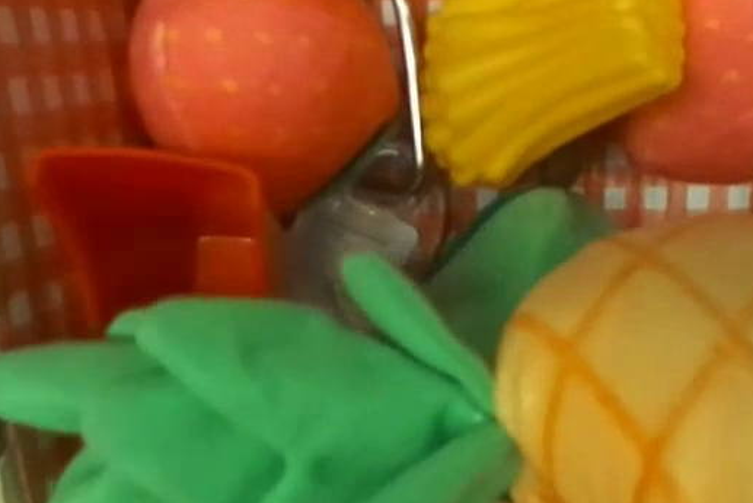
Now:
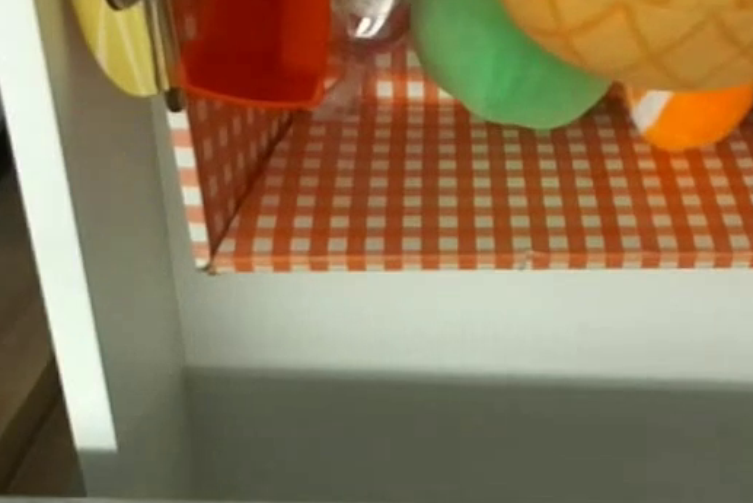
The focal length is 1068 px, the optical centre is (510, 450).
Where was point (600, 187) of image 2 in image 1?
out of view
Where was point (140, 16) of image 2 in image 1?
out of view
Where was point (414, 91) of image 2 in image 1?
hidden
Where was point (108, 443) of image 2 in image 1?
out of view
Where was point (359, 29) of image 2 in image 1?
hidden
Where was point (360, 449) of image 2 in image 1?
out of view
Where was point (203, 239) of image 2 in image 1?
out of view
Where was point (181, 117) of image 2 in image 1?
out of view
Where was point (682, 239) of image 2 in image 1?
out of view
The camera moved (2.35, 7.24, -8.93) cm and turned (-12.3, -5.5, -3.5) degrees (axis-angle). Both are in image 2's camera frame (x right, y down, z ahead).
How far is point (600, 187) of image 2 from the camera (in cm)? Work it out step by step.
Match in image 1: out of view, so can't triangulate
Depth by eye ≈ 33.2 cm
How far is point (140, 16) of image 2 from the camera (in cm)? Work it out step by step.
Match in image 1: out of view, so can't triangulate
Depth by eye ≈ 26.9 cm
